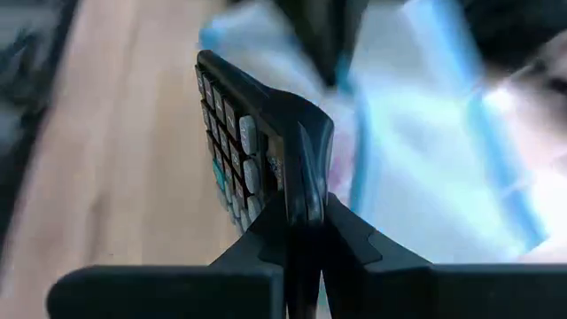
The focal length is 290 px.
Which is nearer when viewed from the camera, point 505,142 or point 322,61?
point 322,61

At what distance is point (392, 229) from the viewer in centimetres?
28.8

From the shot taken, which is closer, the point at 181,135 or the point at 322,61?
the point at 322,61

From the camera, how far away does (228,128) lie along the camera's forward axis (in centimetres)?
13.8

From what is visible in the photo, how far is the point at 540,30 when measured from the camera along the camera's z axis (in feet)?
1.278

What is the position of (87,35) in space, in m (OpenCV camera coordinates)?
(-0.246, -0.157, 0.358)

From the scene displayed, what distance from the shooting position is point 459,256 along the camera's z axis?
0.285m

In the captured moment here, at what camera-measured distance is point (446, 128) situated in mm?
353

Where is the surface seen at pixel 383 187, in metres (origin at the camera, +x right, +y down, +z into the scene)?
(0.108, 0.029, 0.308)

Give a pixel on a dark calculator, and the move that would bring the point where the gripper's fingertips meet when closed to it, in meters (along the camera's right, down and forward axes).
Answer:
(257,133), offset (-0.020, -0.029, 0.002)

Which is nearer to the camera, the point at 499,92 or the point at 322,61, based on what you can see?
the point at 322,61

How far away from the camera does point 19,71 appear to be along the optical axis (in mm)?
321

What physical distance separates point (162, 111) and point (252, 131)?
0.248m

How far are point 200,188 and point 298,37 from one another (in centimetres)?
17.5

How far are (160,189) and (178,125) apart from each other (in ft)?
0.247

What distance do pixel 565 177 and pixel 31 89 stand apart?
2.059 feet

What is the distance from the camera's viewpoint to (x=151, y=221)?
269 mm

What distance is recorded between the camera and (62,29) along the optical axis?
0.357 m
